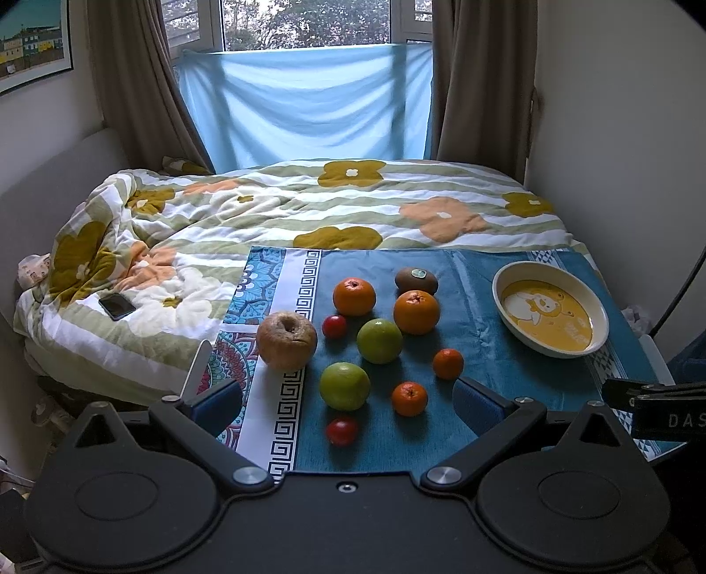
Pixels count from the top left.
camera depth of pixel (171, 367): 65.4 centimetres
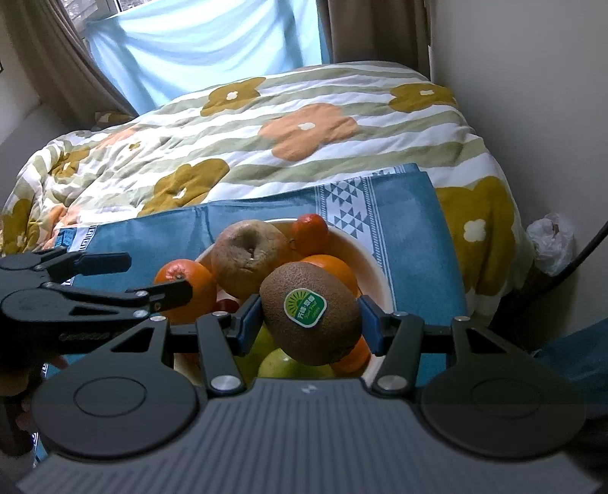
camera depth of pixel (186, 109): 108.5 centimetres
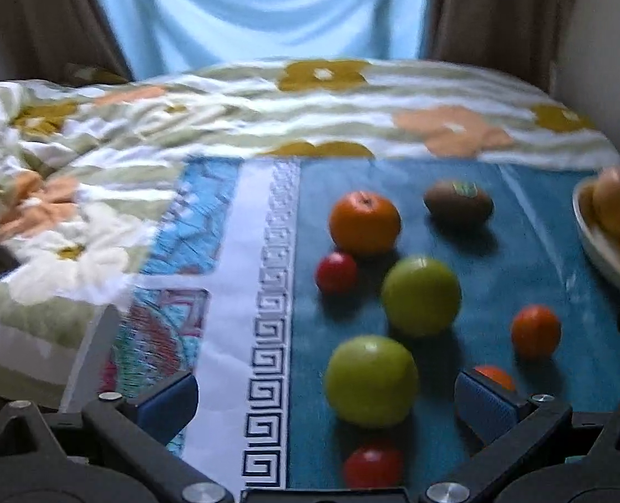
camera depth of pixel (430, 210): 37.1 centimetres
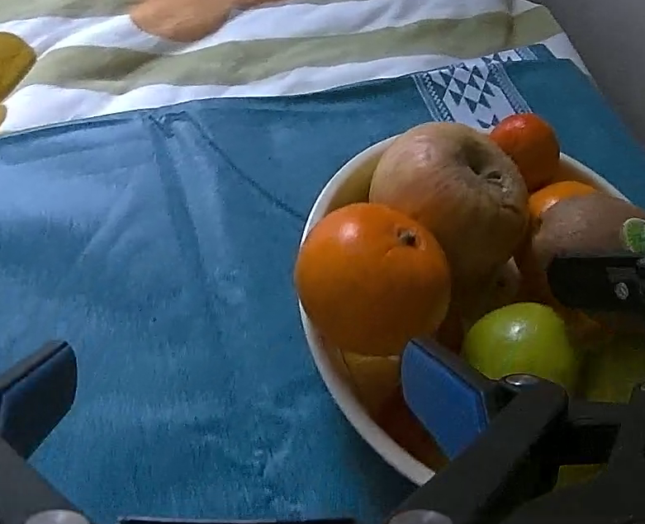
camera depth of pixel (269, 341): 26.5 centimetres
